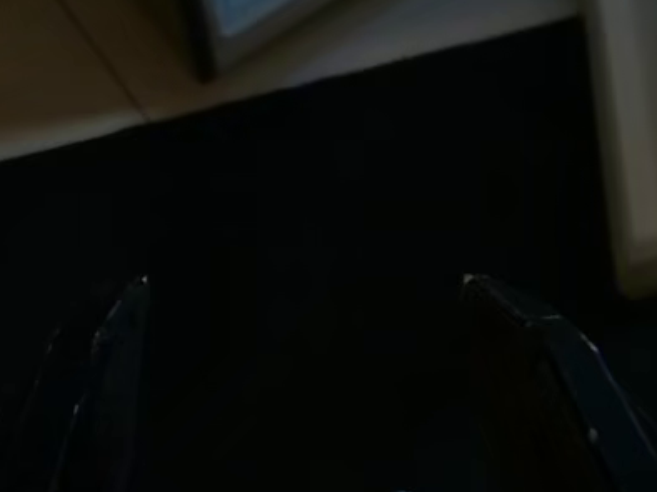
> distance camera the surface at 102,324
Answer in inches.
Depth: 3.3 in.
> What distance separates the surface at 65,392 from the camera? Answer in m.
Roughly 0.071 m.
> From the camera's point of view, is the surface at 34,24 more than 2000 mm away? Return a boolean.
False
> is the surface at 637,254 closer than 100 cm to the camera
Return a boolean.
True
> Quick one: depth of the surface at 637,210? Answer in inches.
Depth: 24.3 in.
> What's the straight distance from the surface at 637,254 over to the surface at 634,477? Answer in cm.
Close to 59.6 cm.
